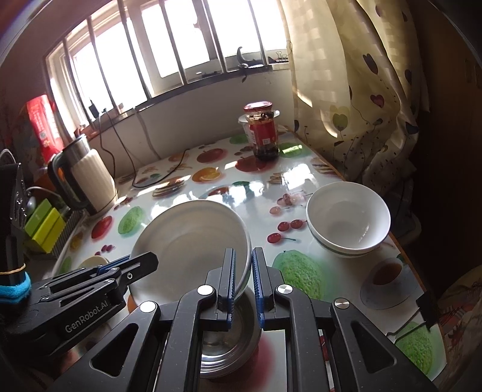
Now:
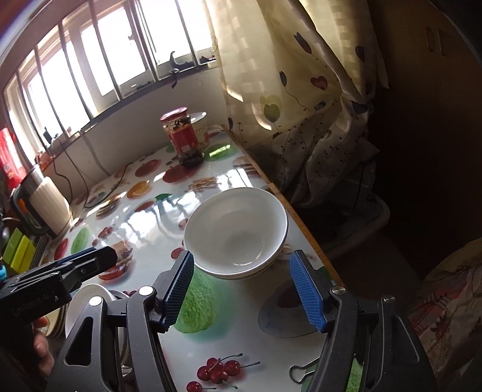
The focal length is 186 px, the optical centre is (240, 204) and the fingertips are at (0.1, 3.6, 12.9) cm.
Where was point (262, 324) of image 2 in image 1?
[363, 298]
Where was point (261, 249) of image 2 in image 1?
[362, 236]
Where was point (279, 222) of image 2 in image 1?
[383, 213]
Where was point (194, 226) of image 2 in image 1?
[311, 208]
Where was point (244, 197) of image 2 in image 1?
[352, 190]
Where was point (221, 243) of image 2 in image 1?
[332, 226]
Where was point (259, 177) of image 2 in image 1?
[338, 177]
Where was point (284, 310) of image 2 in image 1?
[377, 287]
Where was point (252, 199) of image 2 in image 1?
[359, 193]
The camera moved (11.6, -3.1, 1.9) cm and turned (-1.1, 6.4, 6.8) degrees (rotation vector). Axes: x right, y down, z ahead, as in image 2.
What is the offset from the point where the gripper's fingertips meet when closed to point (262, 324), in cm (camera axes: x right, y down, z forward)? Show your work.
Match in image 1: (363, 298)
Lens distortion: too large to triangulate
Depth by eye ≈ 16.1 cm
Right of the camera ≈ 2.2 cm
Down from the camera ≈ 12.3 cm
Offset = (right, down, depth) − fingertips = (2.2, 12.3, 16.1) − (0.1, 3.6, 12.9) = (2.1, 8.7, 3.2) cm
Between the fingers? no
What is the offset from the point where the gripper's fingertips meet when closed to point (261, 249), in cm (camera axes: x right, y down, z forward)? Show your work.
Match in image 1: (362, 236)
Lens distortion: too large to triangulate
Depth by eye ≈ 21.1 cm
Right of the camera = (x − centre x) × depth ÷ focal length = (261 − 240) × 21.1 ÷ 186 = 2.4 cm
Down from the camera = (y − centre y) × depth ÷ focal length = (249 − 204) × 21.1 ÷ 186 = 5.1 cm
Offset = (right, down, depth) − fingertips = (2.4, 5.1, 21.1) − (0.1, 3.6, 12.9) = (2.3, 1.5, 8.2) cm
Between the fingers? no
